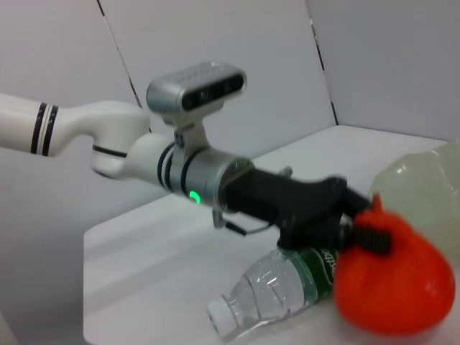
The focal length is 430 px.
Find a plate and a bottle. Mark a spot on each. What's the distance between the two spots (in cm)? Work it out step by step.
Plate: pixel (420, 179), depth ~ 52.6 cm
Bottle: pixel (277, 287), depth ~ 39.7 cm
Offset in the image plane ~ 20.8 cm
Depth offset = 52.6 - 39.7 = 12.9 cm
Total distance = sqrt(offset in the image plane**2 + depth offset**2) = sqrt(20.8**2 + 12.9**2) = 24.5 cm
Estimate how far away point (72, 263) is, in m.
0.87
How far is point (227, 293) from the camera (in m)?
0.49
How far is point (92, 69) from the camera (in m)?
0.79
